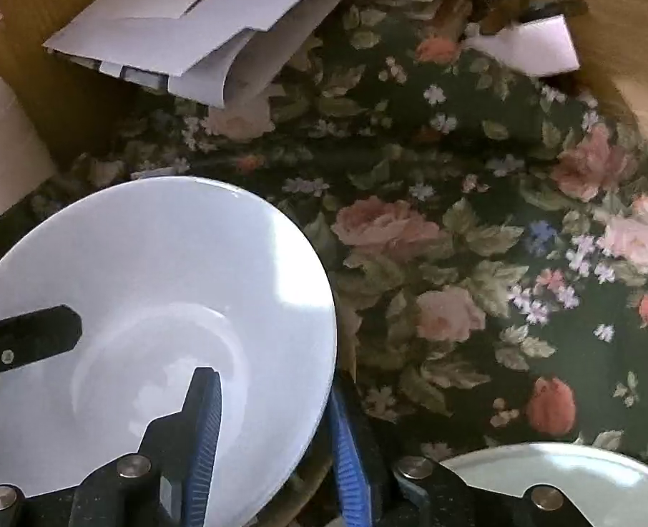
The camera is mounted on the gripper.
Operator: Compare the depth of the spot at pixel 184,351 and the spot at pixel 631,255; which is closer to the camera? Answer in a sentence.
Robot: It's the spot at pixel 184,351.
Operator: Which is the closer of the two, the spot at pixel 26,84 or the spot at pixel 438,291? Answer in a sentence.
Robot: The spot at pixel 438,291 is the nearer one.
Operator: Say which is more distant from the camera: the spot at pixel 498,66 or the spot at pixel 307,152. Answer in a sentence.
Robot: It would be the spot at pixel 307,152.
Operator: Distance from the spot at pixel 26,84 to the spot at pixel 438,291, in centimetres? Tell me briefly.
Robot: About 32.2 cm, straight-line.
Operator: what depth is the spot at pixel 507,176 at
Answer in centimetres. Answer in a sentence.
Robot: I'd estimate 27.0 cm.
